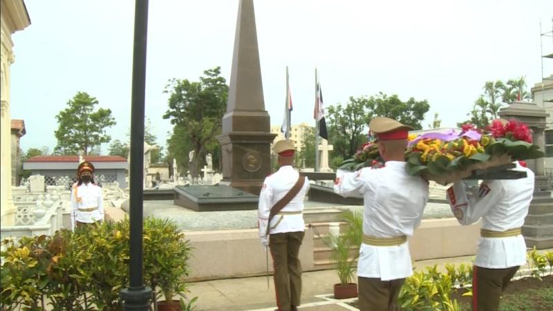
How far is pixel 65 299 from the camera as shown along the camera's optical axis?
4.58 metres

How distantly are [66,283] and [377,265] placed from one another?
2.78 m

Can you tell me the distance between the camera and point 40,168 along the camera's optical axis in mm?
48531

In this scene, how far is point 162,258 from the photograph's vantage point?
4.98 meters

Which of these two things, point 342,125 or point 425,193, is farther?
point 342,125

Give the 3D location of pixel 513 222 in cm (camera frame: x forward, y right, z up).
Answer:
(429, 198, -56)

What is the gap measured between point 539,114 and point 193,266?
9075 mm

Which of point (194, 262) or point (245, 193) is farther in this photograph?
point (245, 193)

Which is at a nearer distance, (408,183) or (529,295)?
(408,183)

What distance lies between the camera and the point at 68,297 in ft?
14.9

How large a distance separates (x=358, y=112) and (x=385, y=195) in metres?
53.1

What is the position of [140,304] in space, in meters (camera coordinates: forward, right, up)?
(3.91, -1.03, -1.13)

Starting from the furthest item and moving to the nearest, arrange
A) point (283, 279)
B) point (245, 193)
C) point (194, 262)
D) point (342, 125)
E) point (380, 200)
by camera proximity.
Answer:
point (342, 125) → point (245, 193) → point (194, 262) → point (283, 279) → point (380, 200)

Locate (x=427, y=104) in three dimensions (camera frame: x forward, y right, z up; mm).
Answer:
(58406, 17170, 5776)

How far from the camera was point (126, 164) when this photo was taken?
49531 millimetres

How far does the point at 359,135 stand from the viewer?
56469 millimetres

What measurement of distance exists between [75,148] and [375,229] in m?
55.1

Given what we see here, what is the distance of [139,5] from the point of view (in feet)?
13.0

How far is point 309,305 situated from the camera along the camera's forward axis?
238 inches

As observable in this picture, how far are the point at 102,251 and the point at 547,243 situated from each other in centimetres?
949

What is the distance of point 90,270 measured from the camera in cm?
461

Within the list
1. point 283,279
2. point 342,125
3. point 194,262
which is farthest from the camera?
point 342,125

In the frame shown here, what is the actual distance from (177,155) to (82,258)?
54.5 meters
